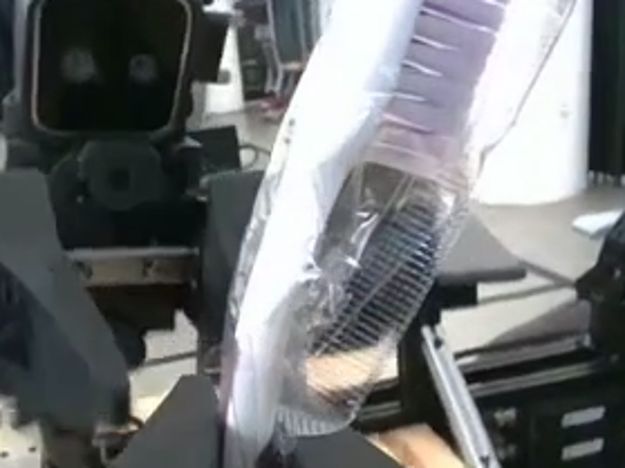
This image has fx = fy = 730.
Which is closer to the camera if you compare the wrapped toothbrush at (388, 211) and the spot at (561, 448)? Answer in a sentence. Pretty sure it's the wrapped toothbrush at (388, 211).
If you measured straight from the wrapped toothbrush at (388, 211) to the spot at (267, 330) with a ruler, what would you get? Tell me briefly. ~2.1 centimetres
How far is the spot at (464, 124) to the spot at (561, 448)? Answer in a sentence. That's roughly 80.5 centimetres.
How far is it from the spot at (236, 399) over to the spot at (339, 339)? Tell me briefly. roughly 1.5 centimetres
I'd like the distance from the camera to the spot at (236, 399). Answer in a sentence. I'd say 8.7 centimetres.
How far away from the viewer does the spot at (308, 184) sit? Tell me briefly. Estimated at 8.9 centimetres.
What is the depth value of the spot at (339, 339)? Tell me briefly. About 9.3 centimetres from the camera.
